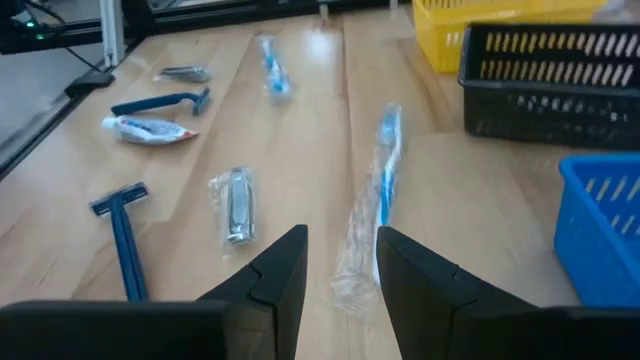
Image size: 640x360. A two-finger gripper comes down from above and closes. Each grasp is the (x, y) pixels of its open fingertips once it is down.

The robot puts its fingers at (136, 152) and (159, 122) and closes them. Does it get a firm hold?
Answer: Yes

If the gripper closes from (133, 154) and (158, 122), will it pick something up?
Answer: Yes

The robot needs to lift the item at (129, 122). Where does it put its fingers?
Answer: [[124, 161], [163, 115]]

